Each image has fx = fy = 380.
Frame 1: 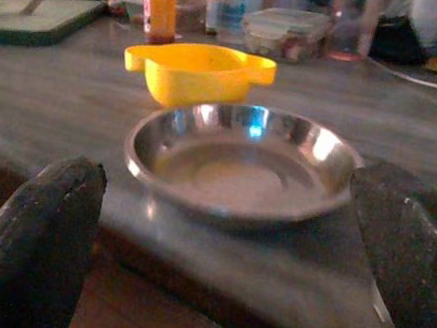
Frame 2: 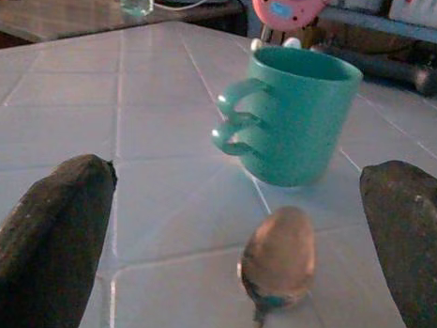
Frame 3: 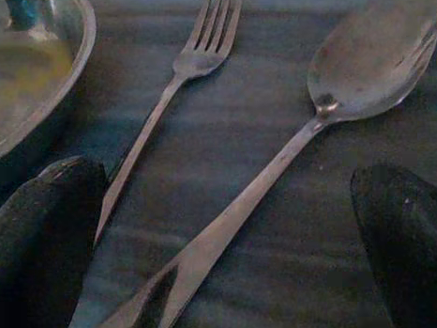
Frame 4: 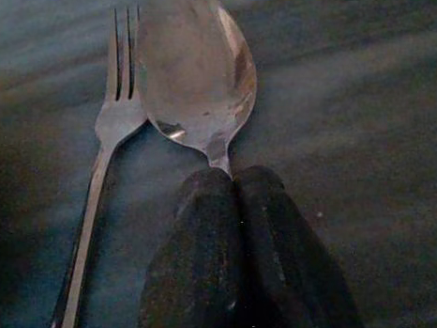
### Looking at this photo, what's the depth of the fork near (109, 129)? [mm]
125 mm

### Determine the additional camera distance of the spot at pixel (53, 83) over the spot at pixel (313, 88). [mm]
30 mm

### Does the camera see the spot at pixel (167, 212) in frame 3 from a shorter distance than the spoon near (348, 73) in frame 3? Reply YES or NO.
YES

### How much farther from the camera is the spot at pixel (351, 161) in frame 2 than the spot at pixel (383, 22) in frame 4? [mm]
218 mm

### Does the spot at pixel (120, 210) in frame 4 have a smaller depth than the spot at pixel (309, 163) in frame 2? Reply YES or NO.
YES

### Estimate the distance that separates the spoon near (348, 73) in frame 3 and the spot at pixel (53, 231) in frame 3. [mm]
120 mm

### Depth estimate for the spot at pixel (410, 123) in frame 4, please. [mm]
105 mm

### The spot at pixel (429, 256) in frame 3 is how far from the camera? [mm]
68 mm

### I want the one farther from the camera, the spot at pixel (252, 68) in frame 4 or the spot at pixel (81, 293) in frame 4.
the spot at pixel (252, 68) in frame 4

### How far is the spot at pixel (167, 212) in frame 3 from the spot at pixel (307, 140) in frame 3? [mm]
53 mm

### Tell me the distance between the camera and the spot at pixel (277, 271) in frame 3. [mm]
104 mm

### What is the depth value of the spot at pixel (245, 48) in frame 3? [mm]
166 mm

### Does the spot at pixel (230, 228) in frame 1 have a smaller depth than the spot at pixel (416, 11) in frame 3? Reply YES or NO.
NO

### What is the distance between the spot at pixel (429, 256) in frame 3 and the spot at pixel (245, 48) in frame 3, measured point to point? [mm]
122 mm

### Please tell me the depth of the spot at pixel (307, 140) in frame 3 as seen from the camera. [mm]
129 mm

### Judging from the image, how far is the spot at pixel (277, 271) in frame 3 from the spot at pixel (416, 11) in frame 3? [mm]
130 mm

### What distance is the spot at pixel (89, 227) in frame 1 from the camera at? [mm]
85 mm

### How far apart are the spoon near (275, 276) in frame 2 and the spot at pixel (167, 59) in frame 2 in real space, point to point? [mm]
413 mm

